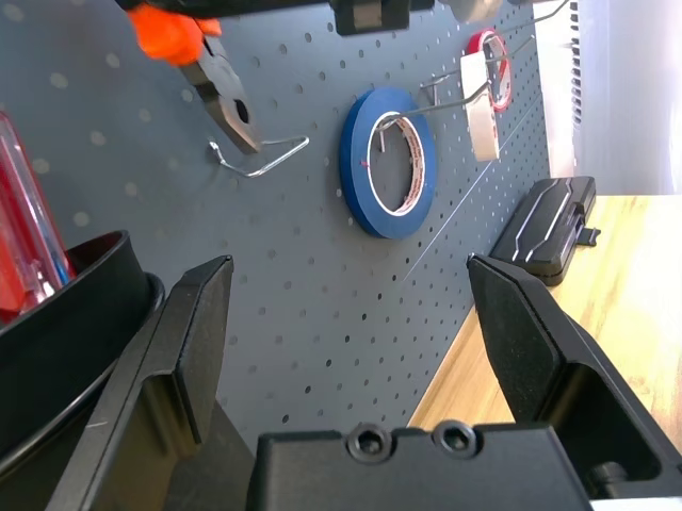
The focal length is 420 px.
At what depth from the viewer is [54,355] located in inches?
3.17

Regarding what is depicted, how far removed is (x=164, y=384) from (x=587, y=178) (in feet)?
2.271

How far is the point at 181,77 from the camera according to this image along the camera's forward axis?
0.672ft

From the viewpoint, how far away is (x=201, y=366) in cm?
9.4

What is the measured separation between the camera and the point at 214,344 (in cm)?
10.5

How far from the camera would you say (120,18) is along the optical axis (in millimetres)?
182

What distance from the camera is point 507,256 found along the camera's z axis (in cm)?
51.9

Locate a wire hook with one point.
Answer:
(278, 161)

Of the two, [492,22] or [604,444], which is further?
[492,22]

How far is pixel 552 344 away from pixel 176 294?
0.275ft

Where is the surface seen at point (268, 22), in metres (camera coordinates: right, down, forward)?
(-0.043, -0.135, 0.240)

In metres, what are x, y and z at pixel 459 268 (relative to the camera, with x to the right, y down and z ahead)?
(0.129, 0.012, 0.461)

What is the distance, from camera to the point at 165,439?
0.083 metres

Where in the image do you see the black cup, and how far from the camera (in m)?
(96, 276), 0.090 m

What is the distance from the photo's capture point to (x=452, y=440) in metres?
0.062

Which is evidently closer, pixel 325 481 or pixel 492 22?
pixel 325 481

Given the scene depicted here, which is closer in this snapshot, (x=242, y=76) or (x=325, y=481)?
(x=325, y=481)

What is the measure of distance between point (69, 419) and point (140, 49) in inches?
6.69

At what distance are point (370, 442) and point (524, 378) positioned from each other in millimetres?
49
